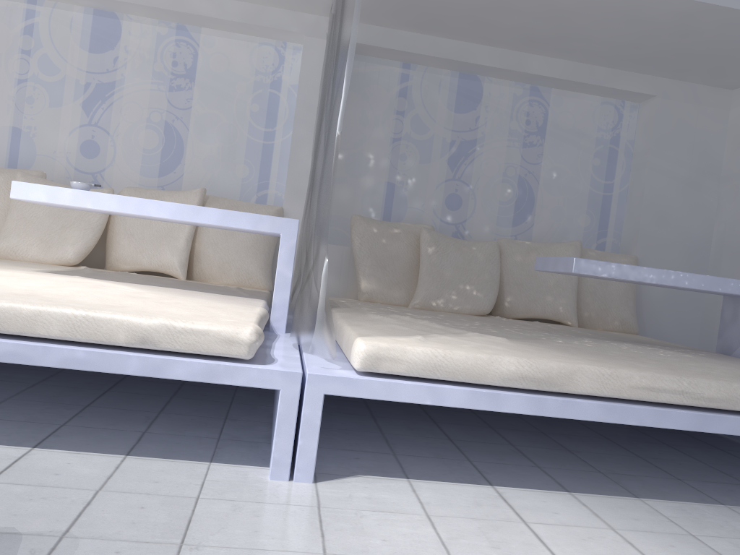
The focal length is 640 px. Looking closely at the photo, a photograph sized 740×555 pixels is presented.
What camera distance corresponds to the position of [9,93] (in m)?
3.67

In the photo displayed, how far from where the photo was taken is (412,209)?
401 centimetres

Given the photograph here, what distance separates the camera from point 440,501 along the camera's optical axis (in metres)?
1.72

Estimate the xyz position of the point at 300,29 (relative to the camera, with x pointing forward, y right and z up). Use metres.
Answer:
(3.68, -0.40, 1.42)

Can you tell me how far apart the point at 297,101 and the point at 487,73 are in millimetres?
1209

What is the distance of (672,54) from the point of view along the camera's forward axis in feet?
11.8

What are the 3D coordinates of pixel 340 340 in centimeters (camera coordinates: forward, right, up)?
(214, -10, -21)

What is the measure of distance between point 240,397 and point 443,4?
7.32ft

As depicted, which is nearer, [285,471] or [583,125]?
[285,471]

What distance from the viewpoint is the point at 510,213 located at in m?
4.09

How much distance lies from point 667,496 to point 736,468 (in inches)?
27.3

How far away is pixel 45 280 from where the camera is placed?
220 cm

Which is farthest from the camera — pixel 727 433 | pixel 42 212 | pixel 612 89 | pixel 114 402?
pixel 612 89

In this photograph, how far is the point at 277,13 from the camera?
3662mm

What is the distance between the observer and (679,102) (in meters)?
4.01

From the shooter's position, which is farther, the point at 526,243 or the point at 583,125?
the point at 583,125

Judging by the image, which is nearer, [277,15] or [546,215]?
[277,15]

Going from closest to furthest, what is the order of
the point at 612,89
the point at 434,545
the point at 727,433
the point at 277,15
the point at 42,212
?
the point at 434,545 → the point at 727,433 → the point at 42,212 → the point at 277,15 → the point at 612,89

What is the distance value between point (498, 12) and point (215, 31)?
1662mm

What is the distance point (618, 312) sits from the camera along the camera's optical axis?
3.81m

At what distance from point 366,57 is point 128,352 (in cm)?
280

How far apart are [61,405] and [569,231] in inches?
124

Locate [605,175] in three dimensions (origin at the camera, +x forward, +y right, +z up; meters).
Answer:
(4.17, 1.54, 0.67)
